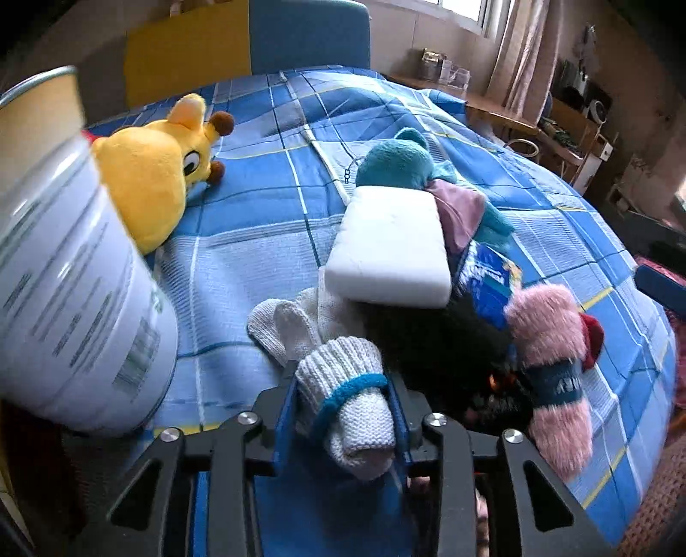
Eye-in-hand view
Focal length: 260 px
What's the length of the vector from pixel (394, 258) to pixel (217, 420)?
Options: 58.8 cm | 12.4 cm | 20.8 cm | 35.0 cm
12.4 cm
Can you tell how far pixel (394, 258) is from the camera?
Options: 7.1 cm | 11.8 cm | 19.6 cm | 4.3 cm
11.8 cm
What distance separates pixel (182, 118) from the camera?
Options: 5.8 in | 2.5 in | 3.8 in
5.8 in
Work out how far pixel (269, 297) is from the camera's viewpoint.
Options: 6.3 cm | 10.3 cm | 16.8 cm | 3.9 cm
16.8 cm
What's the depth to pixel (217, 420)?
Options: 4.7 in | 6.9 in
4.7 in
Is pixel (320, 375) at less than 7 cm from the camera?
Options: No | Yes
No
